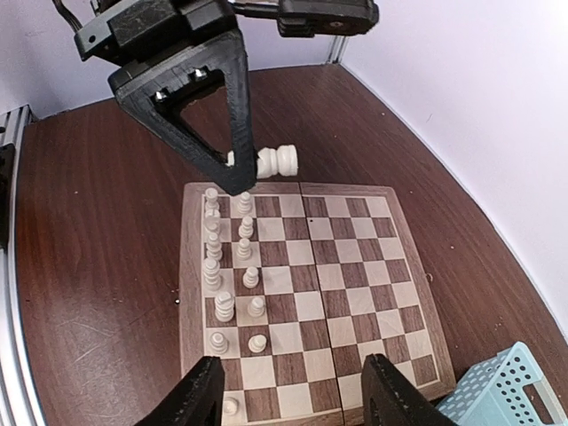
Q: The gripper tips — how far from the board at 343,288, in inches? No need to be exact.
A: Looks like 9 in.
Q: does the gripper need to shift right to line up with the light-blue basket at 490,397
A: yep
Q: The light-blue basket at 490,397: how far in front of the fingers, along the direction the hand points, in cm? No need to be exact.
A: 10 cm more.
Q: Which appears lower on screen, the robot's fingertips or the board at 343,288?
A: In the image, the robot's fingertips appear lower than the board at 343,288.
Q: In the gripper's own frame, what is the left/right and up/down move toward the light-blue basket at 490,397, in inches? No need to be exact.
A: Go 10 in to the right and 10 in down.
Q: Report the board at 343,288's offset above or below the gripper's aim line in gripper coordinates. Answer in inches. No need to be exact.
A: The up/down offset of the board at 343,288 from the tool axis, in the end effector's frame, is 5 in down.
